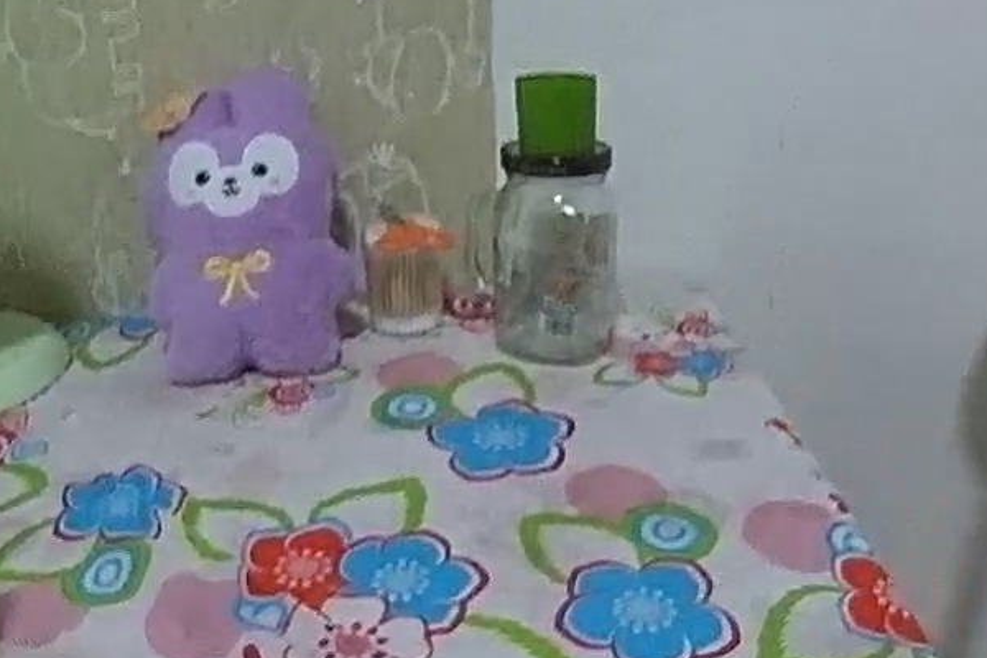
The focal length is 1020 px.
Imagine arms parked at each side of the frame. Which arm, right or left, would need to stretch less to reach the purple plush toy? left
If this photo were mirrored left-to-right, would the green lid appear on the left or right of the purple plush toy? left
